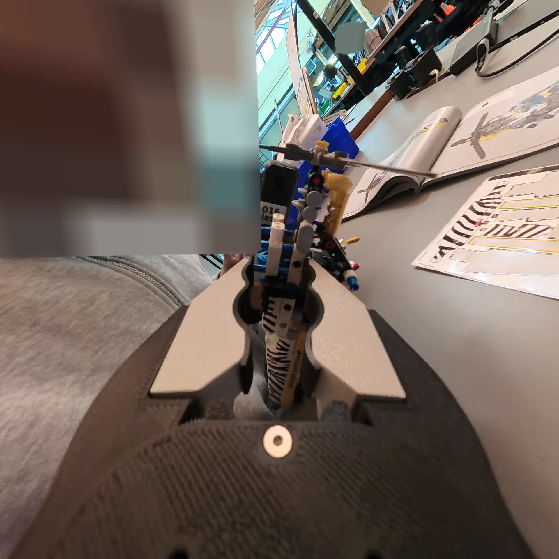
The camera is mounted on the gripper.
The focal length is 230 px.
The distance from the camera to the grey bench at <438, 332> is 16 cm.
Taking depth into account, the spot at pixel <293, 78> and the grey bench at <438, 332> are 156 cm apart.
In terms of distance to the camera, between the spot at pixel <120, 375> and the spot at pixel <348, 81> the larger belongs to the spot at pixel <348, 81>.
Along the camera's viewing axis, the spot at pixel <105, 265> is 19 cm out.
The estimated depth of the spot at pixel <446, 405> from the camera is 6 cm.
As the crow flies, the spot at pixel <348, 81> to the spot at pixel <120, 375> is 507 cm.
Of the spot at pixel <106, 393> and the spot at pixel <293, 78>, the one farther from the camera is the spot at pixel <293, 78>.
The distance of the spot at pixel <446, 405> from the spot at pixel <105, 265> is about 23 cm.
